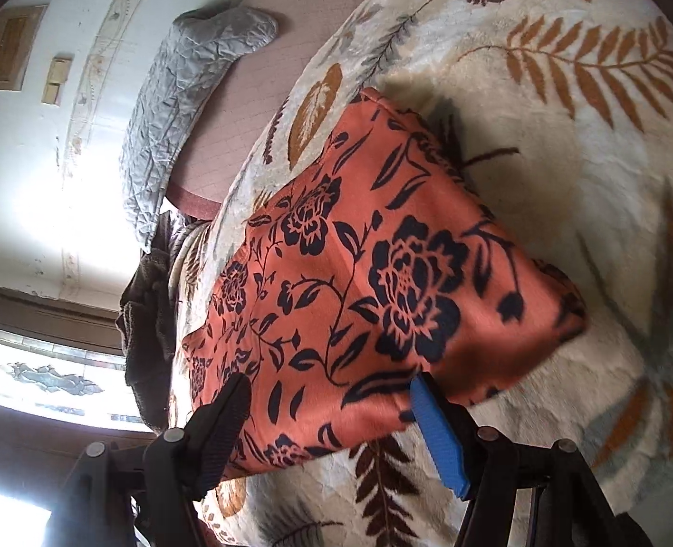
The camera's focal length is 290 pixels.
How far from the camera would you say the spot at (262, 438) is? Reply in plain English. Answer: Looks like 7.6 inches.
What margin of depth does the spot at (408, 175) have over the spot at (568, 304)? Reply in plain English. Answer: It's 2.7 inches deeper.
Can you tell how far the spot at (89, 318) is from the camera? Reply in plain English. Answer: The camera is 41.5 inches from the spot at (89, 318).
Estimate the distance from the camera to the spot at (361, 355). Reply in plain English. Answer: Somewhere near 6.2 inches.
What margin of depth does the spot at (81, 320) have over the spot at (228, 300)? Reply in plain English. Answer: My estimate is 26.0 inches.
